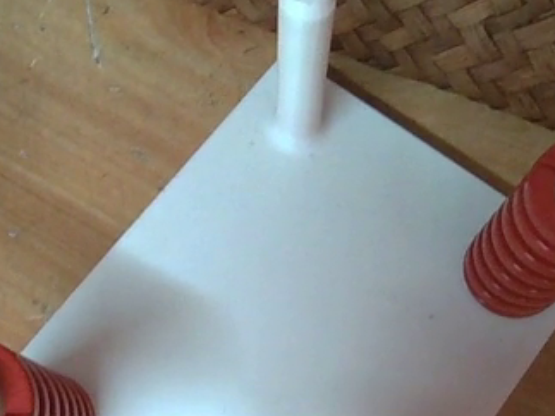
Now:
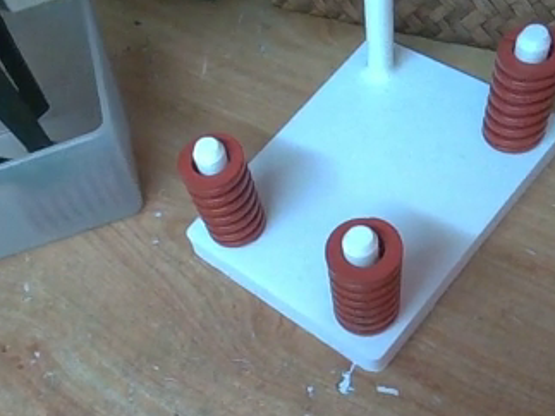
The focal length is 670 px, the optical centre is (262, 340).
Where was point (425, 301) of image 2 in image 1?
out of view
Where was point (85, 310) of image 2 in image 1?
out of view
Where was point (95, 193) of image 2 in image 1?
out of view
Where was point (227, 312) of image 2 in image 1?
out of view
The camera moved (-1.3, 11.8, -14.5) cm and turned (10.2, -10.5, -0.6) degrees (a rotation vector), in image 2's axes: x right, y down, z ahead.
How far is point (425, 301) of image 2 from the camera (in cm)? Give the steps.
In image 1: out of view, so can't triangulate
Depth by eye ≈ 30.1 cm
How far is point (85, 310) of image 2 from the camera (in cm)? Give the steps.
In image 1: out of view, so can't triangulate
Depth by eye ≈ 34.8 cm
